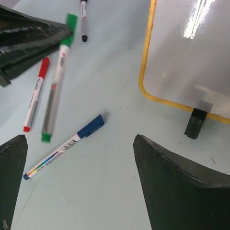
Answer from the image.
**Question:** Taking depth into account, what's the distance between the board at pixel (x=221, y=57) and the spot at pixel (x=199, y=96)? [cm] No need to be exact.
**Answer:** 4 centimeters

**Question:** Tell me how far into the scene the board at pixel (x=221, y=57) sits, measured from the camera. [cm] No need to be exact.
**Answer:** 21 centimeters

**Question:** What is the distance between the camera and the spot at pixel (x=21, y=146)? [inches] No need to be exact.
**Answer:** 5 inches

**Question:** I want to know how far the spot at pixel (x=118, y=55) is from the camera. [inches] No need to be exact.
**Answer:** 13 inches

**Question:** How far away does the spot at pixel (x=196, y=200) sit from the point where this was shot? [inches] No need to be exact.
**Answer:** 3 inches

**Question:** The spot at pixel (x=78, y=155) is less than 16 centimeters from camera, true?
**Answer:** No

